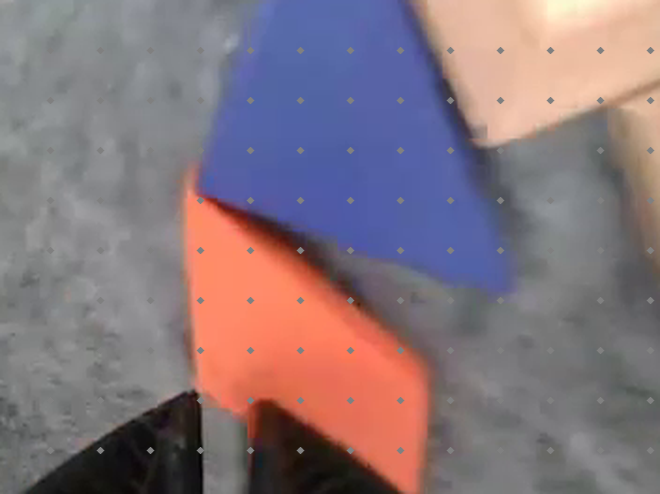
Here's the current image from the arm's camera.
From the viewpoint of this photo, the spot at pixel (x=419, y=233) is 13cm away.
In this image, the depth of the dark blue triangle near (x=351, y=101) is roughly 12cm.
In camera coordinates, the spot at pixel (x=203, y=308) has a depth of 13cm.
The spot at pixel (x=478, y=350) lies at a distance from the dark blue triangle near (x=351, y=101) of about 5cm.
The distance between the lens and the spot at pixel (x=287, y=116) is 12cm.
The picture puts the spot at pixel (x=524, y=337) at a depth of 14cm.
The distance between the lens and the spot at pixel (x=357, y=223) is 13cm.
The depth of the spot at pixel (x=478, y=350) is 14cm.
